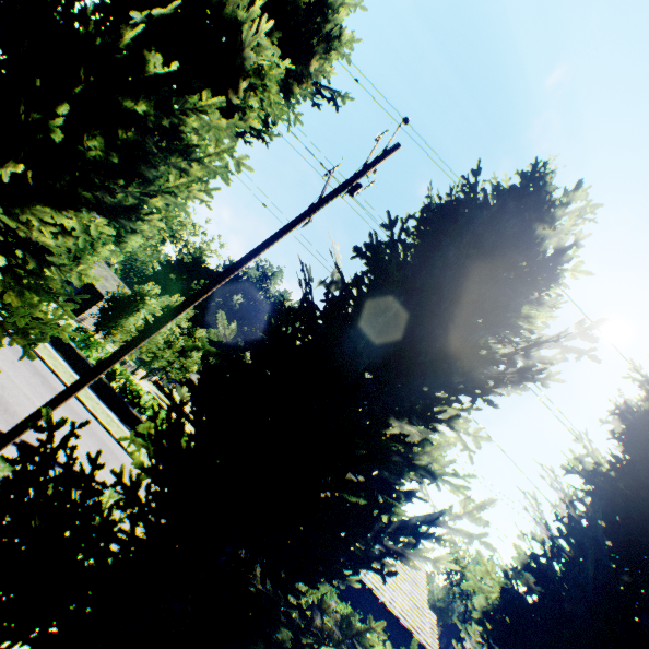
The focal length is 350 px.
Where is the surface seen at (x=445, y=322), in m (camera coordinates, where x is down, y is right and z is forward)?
(-0.03, 1.52, 4.39)

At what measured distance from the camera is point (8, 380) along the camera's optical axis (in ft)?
36.6

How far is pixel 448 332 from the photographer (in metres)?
4.38

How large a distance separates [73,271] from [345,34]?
18.1 feet

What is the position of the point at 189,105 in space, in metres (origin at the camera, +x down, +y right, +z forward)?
(-2.91, -1.79, 4.56)

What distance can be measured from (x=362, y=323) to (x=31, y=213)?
14.5ft

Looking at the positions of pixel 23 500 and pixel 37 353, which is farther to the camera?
pixel 37 353

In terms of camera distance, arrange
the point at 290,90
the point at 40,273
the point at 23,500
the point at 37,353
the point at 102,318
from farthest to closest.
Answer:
the point at 102,318 > the point at 37,353 > the point at 290,90 > the point at 40,273 > the point at 23,500

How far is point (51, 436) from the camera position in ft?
12.1

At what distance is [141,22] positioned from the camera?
387 centimetres

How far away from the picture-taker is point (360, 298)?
165 inches

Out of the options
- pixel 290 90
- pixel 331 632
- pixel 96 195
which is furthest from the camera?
pixel 290 90

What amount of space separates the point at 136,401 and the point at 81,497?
60.6ft

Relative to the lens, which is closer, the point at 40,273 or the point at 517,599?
the point at 40,273

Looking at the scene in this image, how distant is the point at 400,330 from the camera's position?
17.5 feet

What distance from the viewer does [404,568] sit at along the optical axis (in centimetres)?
2717

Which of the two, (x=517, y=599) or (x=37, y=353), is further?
(x=37, y=353)

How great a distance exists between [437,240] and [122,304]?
20.8 metres

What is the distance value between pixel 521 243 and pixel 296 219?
4.75 m

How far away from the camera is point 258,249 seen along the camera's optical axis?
768cm

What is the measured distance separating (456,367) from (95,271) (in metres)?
39.8

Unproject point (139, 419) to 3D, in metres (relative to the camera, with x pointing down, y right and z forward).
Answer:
(5.17, -10.14, 19.23)

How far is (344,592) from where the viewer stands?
22944 millimetres
